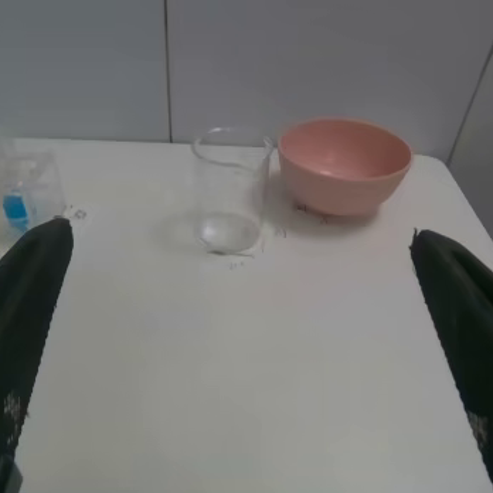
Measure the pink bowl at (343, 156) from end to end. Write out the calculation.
Actual size ≈ 14.2 cm
Opposite edges: (281, 167), (408, 167)
Size in pixels = 408 − 281 = 127 px
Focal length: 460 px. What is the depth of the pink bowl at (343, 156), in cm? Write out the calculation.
Distance = focal length × actual size / size in pixels = 460 × 14.2 / 127 = 51.4 cm
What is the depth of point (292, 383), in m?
0.365
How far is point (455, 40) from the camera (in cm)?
55.6
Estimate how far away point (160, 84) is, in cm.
62.5
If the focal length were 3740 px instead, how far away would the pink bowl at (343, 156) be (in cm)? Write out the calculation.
Distance = focal length × actual size / size in pixels = 3740 × 14.2 / 127 = 418.2 cm
